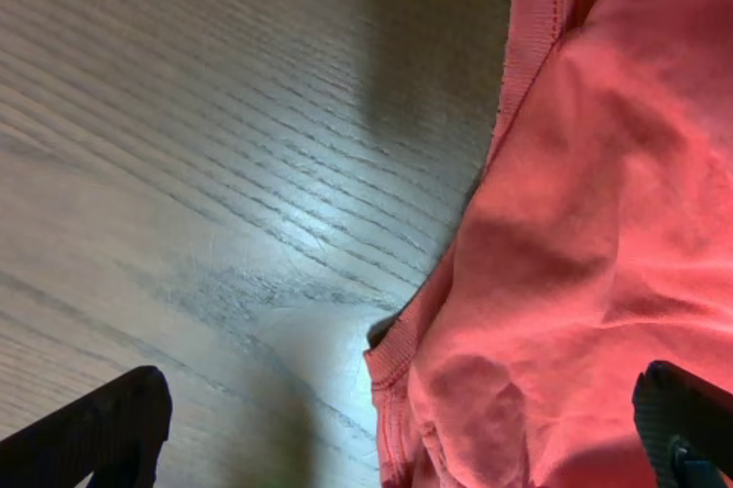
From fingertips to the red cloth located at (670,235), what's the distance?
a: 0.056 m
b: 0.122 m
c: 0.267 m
b
